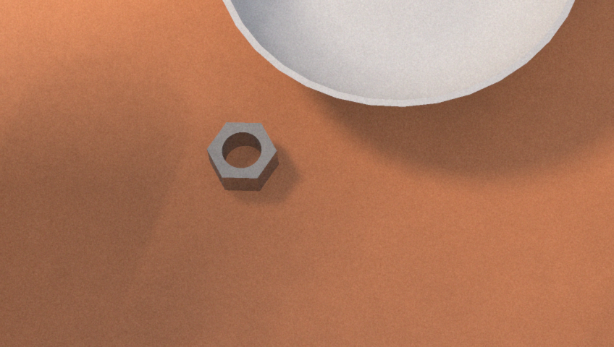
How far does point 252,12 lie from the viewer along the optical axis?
80.0 centimetres

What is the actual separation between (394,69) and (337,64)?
0.083 feet

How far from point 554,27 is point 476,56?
0.042 m

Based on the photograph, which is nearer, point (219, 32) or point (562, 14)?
point (562, 14)

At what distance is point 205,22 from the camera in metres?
0.828

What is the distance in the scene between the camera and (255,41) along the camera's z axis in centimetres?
77.9

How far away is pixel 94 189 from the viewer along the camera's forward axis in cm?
79.7

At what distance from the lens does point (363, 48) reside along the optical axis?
0.813 meters

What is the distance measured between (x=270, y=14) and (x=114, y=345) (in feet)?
0.520

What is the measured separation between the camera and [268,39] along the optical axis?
79.4 cm

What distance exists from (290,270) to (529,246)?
0.100 metres

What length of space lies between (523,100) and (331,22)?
91mm

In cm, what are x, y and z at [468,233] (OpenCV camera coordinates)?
(6.7, 2.5, 77.9)

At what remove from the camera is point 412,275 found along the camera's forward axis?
0.773m

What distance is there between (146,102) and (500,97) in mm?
153

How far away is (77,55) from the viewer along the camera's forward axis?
2.705 feet

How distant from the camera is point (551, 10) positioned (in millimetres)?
789

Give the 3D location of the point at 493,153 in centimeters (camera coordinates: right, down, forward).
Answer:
(7.9, -0.8, 79.4)

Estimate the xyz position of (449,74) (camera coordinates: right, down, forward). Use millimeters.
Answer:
(61, -42, 797)
